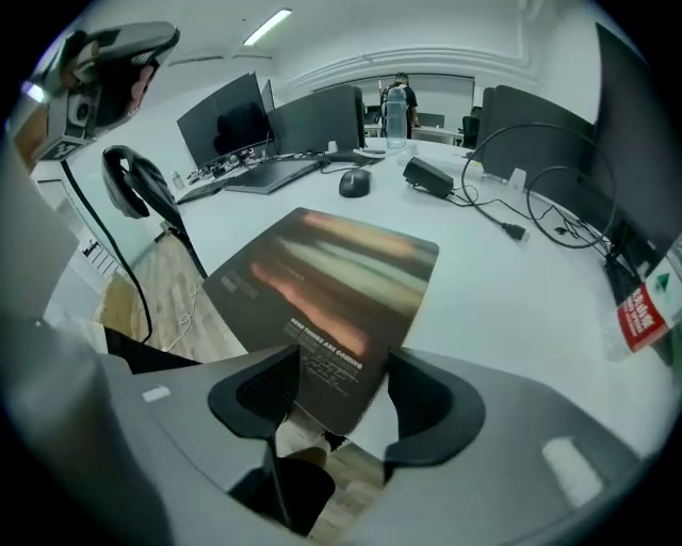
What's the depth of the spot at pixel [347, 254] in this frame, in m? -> The depth is 0.180 meters.
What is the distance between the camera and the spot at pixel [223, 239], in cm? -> Approximately 25.0 centimeters.
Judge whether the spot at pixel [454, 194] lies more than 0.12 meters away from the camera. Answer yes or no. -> yes
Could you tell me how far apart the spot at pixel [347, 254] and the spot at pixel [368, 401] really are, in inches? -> Best guess: 5.5 inches.
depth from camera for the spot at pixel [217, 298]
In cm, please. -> Approximately 16.1 centimeters.
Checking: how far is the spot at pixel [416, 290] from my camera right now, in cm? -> 14.1 centimeters or so.
